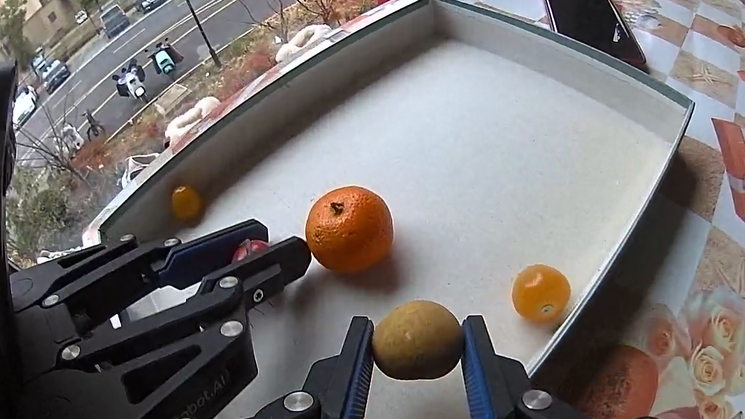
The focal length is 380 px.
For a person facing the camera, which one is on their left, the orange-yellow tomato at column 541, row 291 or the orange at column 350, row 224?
the orange-yellow tomato
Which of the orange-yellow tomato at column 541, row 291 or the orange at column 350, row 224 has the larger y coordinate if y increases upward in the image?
the orange
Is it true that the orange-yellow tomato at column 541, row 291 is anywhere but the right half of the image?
no
